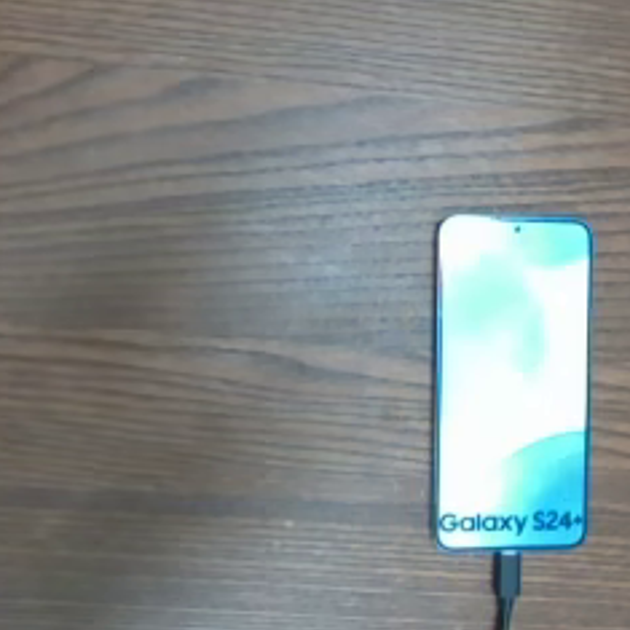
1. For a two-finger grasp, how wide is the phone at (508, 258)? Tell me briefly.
A grasp on the phone at (508, 258) requires a jaw opening of about 7.3 cm.
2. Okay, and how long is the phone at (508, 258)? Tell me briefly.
The real-world length of the phone at (508, 258) comes to approximately 15.8 cm.
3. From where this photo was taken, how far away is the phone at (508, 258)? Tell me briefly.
Measured from the camera, the phone at (508, 258) is 41.5 cm away.
